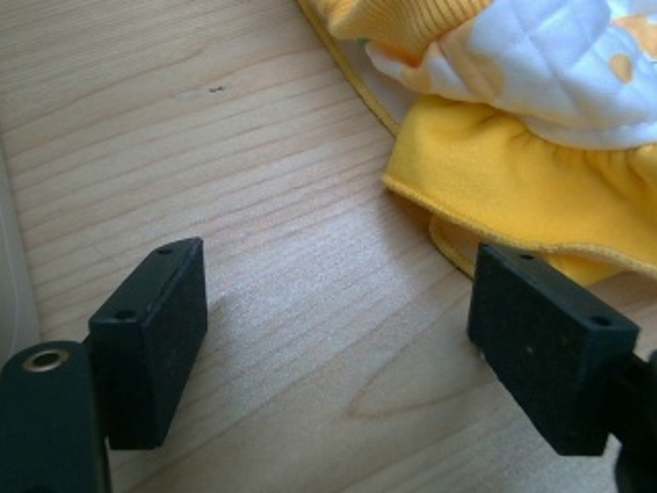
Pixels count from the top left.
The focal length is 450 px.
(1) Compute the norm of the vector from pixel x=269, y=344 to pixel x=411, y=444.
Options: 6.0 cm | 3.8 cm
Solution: 3.8 cm
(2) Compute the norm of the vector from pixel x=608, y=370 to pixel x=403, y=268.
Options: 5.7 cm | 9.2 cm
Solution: 5.7 cm
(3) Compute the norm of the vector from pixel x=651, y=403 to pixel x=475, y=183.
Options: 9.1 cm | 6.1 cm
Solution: 6.1 cm
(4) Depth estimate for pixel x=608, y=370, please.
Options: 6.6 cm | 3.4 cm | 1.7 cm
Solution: 6.6 cm
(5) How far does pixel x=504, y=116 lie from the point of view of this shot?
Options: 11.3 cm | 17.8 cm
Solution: 11.3 cm
